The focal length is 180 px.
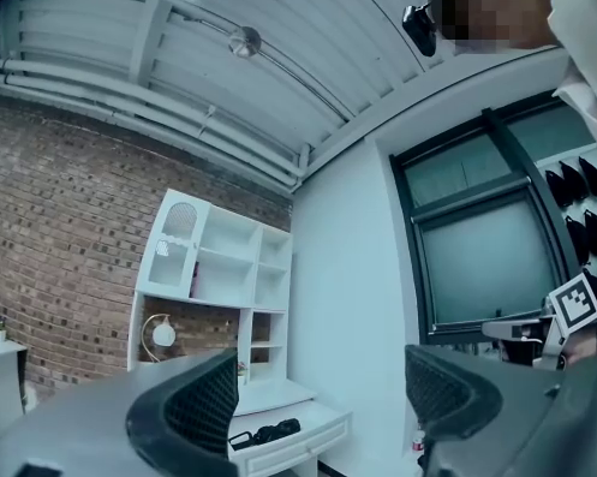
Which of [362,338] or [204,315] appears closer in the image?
[362,338]

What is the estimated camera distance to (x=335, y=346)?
107.1cm

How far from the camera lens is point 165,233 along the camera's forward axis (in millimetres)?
1007

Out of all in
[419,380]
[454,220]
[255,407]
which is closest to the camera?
[419,380]

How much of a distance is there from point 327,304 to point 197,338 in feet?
3.310

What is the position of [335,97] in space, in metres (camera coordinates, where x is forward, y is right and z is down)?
(1.396, 0.290, -1.263)

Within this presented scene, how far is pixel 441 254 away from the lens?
0.987 m

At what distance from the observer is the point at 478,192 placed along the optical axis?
797 millimetres

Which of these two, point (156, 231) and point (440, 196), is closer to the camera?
point (156, 231)

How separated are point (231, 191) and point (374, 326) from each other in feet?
5.521

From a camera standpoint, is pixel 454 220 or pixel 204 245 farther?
pixel 204 245

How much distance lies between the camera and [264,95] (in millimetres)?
1438

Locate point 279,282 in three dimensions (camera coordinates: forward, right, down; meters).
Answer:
(1.520, -0.169, 0.377)

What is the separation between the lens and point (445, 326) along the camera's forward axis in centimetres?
78.1

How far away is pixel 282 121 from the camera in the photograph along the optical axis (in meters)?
1.677

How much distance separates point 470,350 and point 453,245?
678 millimetres

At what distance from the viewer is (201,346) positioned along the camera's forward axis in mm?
1156

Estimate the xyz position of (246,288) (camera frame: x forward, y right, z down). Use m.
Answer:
(1.302, -0.388, 0.367)

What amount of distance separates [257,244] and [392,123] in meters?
1.471

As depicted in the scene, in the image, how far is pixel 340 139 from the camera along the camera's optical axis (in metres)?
1.587

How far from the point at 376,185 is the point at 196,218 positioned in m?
1.261

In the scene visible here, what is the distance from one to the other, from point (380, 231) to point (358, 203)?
33.0 cm

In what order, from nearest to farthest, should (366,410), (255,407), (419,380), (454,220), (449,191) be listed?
(419,380) → (255,407) → (366,410) → (454,220) → (449,191)
